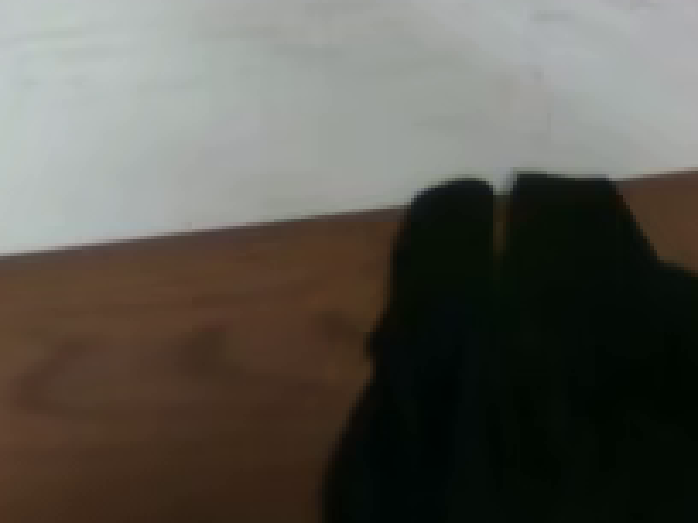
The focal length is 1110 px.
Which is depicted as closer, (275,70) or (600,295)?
(275,70)

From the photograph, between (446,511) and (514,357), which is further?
(514,357)

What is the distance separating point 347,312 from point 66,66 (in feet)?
0.660

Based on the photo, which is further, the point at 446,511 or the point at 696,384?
the point at 696,384

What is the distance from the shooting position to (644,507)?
0.546 m

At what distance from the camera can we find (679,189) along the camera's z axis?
684 mm

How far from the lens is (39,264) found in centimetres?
62.4

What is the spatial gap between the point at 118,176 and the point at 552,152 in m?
0.242

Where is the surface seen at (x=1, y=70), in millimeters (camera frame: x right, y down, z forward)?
(-165, -91, 521)

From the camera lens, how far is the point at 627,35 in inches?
23.40

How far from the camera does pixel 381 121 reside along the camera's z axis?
606 mm

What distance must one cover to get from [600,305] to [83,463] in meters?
0.283

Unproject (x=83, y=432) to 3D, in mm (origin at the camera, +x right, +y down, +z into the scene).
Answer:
(-138, 89, 563)

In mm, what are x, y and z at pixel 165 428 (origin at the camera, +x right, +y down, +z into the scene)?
(-96, 87, 568)

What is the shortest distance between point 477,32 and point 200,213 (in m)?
0.179

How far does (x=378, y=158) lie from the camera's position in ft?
2.060

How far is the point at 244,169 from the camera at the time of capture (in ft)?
2.009

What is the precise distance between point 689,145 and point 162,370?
12.79 inches

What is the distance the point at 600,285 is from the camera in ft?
2.026

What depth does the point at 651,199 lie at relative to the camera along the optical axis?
0.679 meters

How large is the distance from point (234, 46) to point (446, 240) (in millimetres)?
166
